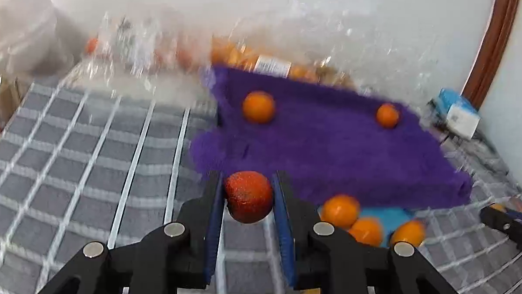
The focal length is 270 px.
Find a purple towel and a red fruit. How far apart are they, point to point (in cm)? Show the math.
Purple towel: pixel (330, 152), depth: about 31.4 cm
Red fruit: pixel (248, 197), depth: about 10.5 cm
Gap across the image: about 10.2 cm
Depth gap = 31.4 - 10.5 = 20.9 cm
Distance = sqrt(gap across the image^2 + depth gap^2) = sqrt(10.2^2 + 20.9^2) = 23.3 cm
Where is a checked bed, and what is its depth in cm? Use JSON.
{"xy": [78, 178], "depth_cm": 20.0}
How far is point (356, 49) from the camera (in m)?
0.491
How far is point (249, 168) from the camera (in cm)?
21.9
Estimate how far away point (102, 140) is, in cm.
24.7
